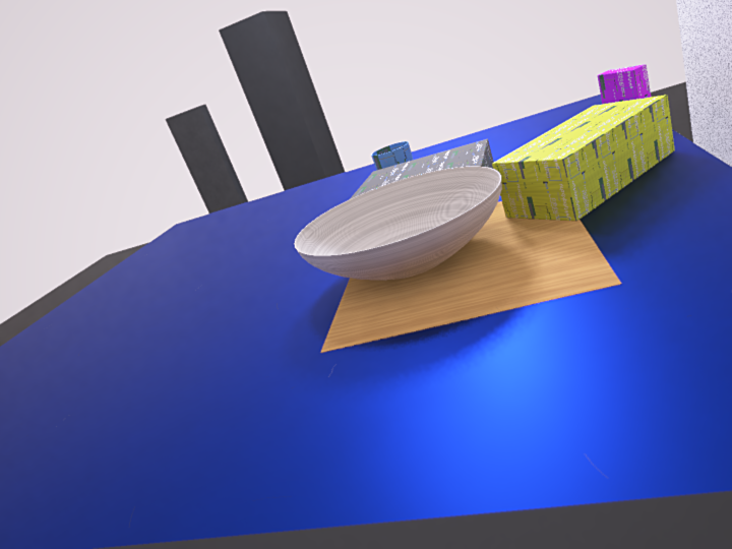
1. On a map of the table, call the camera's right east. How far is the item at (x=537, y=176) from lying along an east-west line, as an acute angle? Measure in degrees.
36
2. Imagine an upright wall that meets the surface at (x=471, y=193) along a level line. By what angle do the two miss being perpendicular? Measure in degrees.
47
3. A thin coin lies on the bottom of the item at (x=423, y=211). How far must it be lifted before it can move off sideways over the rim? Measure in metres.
0.070
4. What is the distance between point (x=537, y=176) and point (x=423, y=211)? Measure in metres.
0.166
